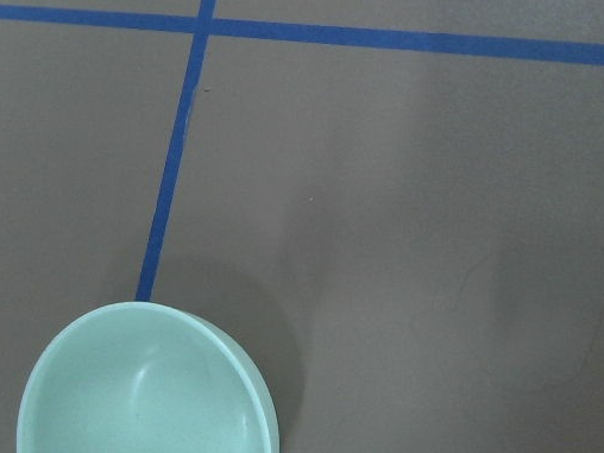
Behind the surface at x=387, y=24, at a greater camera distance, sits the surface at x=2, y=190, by 7.1 cm.
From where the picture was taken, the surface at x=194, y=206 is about 32.0 cm away.
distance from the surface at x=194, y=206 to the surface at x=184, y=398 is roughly 10.9 cm
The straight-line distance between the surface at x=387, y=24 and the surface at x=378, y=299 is 14.6 cm.
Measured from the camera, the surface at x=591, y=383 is 25.1 cm away.
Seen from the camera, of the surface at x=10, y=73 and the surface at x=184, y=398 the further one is the surface at x=10, y=73.
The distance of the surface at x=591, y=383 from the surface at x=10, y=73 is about 39.4 cm.
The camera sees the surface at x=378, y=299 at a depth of 28.3 cm.
